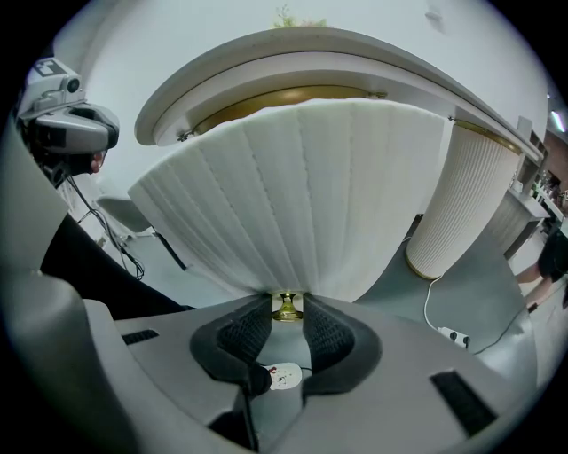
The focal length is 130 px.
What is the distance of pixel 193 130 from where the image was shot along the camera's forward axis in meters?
0.171

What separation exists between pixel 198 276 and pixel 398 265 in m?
1.344

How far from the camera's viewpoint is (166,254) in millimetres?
1076

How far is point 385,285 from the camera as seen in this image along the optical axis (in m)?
0.599

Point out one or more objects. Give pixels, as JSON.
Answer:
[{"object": "fluted pedestal", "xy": [461, 205]}]

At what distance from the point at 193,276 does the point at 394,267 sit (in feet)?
4.470

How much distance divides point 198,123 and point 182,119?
37 millimetres

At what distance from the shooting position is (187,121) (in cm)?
15.7

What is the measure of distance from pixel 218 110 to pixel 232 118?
0.082 feet

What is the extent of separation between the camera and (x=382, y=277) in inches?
24.67

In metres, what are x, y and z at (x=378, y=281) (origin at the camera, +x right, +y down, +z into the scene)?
(0.495, 0.292, 0.623)

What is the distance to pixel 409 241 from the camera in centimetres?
63.4

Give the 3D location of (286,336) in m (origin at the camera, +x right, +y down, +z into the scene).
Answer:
(-0.006, 0.486, 0.506)

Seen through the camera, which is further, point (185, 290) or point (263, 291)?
point (185, 290)

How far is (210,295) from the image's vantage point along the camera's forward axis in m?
0.754

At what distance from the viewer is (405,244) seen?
0.698 m
